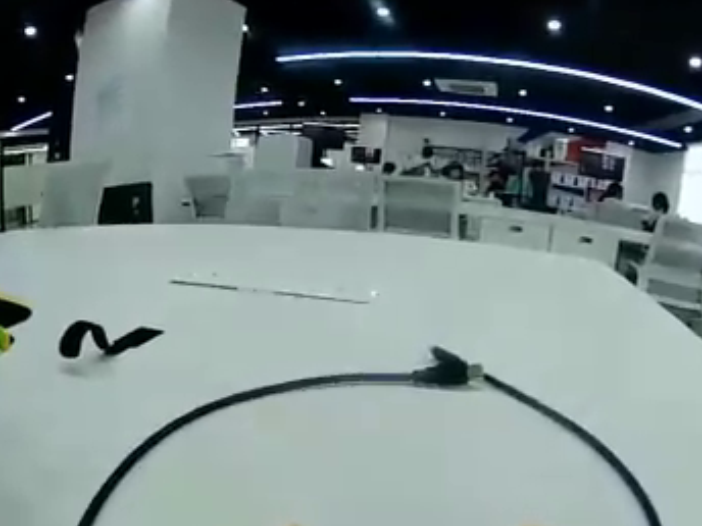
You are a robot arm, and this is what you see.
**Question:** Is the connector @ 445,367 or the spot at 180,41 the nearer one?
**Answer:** connector @ 445,367

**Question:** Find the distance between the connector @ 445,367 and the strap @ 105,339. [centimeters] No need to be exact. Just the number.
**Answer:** 30

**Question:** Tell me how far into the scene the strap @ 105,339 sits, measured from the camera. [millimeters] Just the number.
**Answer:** 339

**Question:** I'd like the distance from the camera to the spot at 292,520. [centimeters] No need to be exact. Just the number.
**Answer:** 18

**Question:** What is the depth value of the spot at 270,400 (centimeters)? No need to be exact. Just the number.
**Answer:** 29

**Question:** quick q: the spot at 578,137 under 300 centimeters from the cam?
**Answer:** nope

